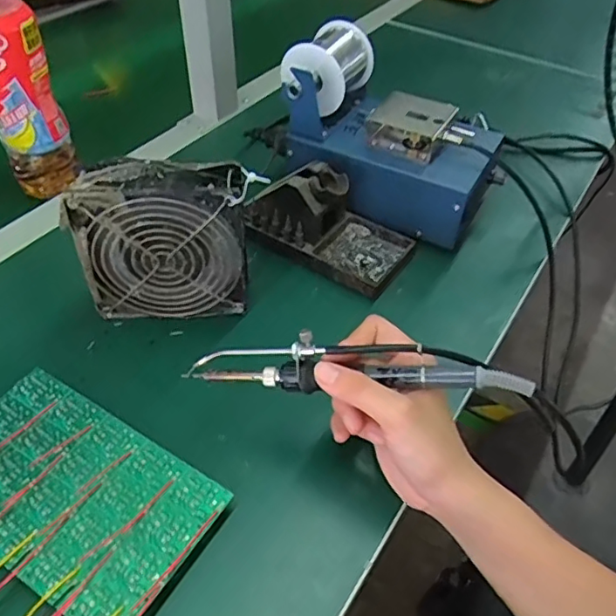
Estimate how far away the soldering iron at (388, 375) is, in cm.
35.1
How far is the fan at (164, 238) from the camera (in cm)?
44.1
